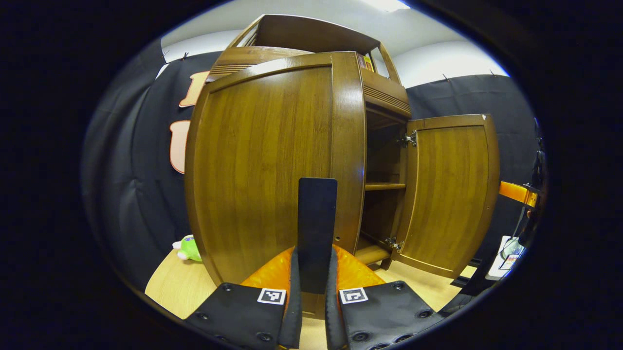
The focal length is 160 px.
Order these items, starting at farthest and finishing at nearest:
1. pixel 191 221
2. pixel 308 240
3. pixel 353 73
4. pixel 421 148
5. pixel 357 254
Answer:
pixel 357 254, pixel 421 148, pixel 191 221, pixel 353 73, pixel 308 240

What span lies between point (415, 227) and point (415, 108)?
0.945 m

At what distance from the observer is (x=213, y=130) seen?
0.669ft

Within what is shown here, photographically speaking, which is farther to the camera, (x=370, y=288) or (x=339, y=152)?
(x=339, y=152)

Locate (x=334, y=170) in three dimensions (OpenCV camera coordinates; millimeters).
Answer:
(26, -9, 169)

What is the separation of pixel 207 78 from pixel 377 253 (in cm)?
72.2

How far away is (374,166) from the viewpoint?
21.09 inches

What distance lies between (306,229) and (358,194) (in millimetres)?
72

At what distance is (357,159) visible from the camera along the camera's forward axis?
160mm

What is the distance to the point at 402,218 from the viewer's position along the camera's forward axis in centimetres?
40.6

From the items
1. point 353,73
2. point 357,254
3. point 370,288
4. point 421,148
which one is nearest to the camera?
point 370,288

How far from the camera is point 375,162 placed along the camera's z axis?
20.98 inches

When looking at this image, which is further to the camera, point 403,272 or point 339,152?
point 403,272

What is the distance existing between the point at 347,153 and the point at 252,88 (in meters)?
0.182

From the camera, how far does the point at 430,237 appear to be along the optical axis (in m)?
0.307

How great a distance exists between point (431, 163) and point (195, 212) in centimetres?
55.2

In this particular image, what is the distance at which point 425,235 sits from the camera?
0.327m

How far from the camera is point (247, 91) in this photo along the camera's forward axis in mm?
191

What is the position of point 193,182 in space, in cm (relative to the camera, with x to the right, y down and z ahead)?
(-20.0, 0.9, 21.2)

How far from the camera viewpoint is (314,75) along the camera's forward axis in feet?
0.555

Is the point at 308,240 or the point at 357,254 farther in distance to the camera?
the point at 357,254

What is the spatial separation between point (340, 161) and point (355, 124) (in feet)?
0.164

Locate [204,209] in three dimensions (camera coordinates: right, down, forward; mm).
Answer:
(-180, 63, 215)
